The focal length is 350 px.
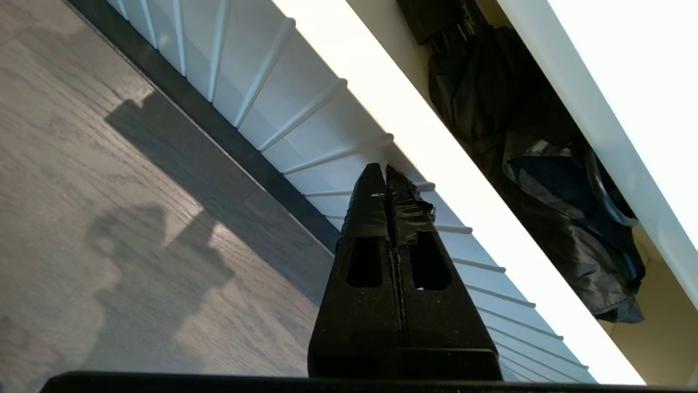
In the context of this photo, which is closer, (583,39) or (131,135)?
(583,39)

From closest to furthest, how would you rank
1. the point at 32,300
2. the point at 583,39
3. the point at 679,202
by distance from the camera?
the point at 583,39 → the point at 679,202 → the point at 32,300

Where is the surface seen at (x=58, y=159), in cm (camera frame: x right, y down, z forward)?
(-34.3, -4.4, 40.9)

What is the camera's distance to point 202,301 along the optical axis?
1.530 ft

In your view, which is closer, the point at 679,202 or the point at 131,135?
the point at 679,202

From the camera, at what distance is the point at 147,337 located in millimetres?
440

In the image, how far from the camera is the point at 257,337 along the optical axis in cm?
49.2

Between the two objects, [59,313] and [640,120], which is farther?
[59,313]

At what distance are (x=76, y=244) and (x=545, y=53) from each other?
1.649ft

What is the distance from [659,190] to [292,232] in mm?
428

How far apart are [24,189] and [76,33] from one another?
19.5 centimetres

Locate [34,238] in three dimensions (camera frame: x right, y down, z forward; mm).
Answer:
(-363, 48, 399)

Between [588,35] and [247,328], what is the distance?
0.49 m

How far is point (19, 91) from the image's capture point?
1.303 feet

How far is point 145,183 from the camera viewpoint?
44.4cm

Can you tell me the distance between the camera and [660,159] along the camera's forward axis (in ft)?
0.51

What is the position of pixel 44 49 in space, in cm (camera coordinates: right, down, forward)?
(-35.6, -17.3, 40.7)

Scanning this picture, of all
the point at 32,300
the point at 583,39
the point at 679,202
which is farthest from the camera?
the point at 32,300

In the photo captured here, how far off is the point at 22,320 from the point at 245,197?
28.1cm

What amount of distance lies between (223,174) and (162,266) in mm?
141

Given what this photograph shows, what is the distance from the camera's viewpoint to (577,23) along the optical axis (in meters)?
0.14

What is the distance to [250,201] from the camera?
1.621 feet

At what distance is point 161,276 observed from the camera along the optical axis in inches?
17.65
